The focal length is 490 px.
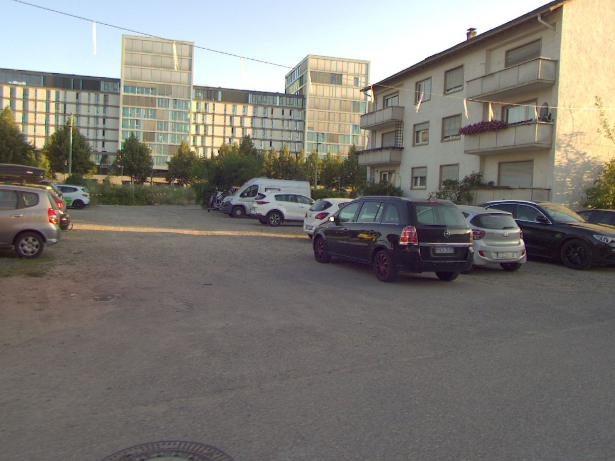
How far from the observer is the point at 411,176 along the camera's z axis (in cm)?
3416

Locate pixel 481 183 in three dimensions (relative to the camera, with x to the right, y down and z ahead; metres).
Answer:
(8.61, -2.28, 25.38)

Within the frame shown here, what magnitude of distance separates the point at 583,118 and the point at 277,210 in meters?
14.4

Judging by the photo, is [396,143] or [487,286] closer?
[487,286]

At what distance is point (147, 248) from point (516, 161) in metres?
19.9

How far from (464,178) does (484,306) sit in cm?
2188

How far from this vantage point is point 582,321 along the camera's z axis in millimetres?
7163

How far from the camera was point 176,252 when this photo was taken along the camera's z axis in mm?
11627

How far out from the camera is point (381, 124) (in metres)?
38.3

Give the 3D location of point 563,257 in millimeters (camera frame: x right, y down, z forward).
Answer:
(6366, 629, 13029)

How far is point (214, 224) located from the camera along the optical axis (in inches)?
774

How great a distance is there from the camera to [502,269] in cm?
1196

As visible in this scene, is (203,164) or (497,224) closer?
(497,224)

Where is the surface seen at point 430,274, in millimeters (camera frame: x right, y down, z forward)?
(2501, 857, 10476)

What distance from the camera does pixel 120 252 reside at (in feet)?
36.3

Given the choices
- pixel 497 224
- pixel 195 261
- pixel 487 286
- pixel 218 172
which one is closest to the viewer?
pixel 487 286

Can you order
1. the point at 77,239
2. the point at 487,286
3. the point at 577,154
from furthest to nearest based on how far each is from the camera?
the point at 577,154 → the point at 77,239 → the point at 487,286

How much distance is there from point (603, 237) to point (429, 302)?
7.14 meters

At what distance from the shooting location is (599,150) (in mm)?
23897

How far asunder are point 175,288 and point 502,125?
2089cm

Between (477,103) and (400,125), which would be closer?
(477,103)

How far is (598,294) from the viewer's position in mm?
9242

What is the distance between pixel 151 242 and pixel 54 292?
5.49m
